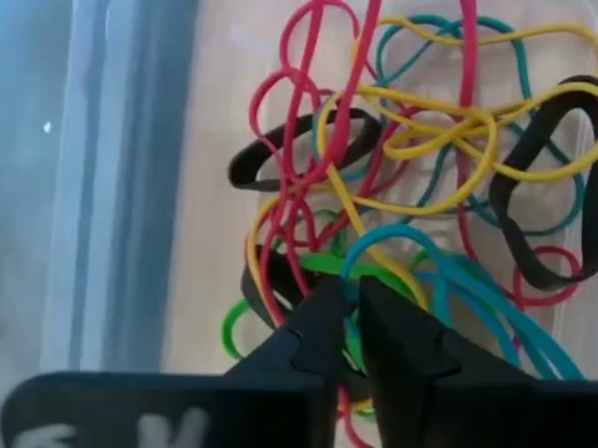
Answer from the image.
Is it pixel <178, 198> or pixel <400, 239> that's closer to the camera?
Pixel <400, 239>
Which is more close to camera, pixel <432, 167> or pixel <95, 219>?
Pixel <432, 167>
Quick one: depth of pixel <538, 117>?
Approx. 0.105 m
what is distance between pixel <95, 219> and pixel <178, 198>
Approx. 0.054 m
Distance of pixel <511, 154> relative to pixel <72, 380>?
Approx. 0.111 m
